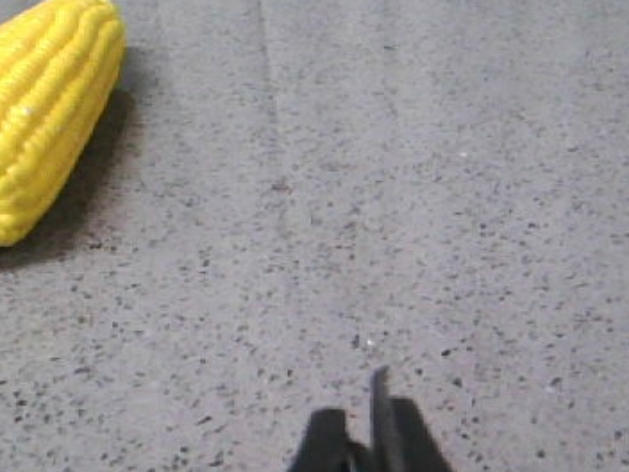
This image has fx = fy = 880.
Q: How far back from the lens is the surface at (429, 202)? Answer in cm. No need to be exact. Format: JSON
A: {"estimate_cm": 29}
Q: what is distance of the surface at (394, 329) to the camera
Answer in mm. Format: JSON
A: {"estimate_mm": 237}
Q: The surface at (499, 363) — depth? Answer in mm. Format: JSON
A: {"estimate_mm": 222}
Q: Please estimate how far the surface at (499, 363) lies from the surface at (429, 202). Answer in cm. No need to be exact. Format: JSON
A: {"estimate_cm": 8}
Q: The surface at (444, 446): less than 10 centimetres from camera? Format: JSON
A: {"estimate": false}
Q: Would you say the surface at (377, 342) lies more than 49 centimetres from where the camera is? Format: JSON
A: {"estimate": false}
